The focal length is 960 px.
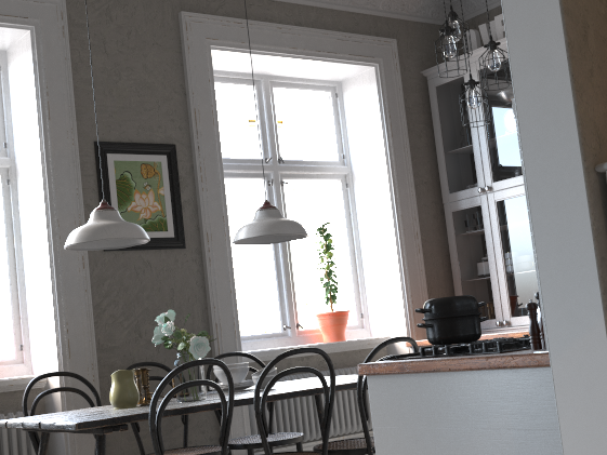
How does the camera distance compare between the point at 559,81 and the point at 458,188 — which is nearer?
the point at 559,81

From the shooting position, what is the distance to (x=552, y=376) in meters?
2.39

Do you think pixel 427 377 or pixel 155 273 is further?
pixel 155 273

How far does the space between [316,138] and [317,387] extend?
7430mm

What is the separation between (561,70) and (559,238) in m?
0.41

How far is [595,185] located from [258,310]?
8.43 m

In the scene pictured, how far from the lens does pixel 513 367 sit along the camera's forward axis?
254 cm

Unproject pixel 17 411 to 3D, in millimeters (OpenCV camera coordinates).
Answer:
(-1515, 976, 4997)

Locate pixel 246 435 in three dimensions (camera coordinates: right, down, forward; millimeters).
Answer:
(-335, 1210, 5551)

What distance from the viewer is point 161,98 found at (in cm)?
560

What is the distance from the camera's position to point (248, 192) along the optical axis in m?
10.8

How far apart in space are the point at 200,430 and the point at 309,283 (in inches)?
227

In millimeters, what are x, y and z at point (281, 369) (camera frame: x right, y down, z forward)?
(-139, 903, 6088)

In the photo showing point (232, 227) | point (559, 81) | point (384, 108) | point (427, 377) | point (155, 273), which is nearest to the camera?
point (559, 81)

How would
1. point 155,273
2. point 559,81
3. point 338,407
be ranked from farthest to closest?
point 338,407
point 155,273
point 559,81

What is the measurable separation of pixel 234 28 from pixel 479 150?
6.11 feet

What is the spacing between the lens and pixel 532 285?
6.23m

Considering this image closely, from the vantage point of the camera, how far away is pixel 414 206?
6.68m

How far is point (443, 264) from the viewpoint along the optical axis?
6.81 metres

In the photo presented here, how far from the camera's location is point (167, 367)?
16.9 feet

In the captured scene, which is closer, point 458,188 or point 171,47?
point 171,47

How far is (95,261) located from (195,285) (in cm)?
64

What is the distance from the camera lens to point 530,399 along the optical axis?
2.51m
